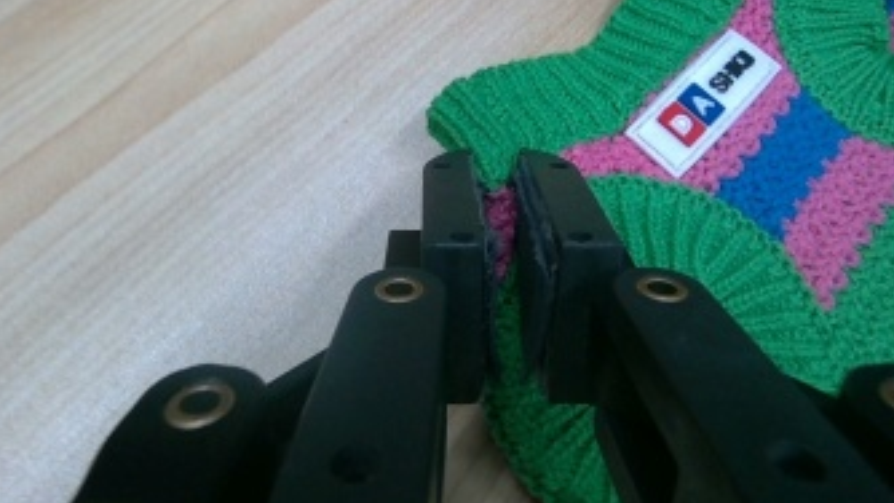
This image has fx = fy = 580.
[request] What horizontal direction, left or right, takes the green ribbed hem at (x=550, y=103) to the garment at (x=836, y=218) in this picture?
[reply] Right.
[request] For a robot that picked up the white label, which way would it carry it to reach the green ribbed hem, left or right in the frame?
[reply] Left.
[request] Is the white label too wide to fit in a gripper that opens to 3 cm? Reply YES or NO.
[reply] NO.
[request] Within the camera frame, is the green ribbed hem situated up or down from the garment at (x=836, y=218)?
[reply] Up.
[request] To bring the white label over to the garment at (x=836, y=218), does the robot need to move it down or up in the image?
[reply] Down.
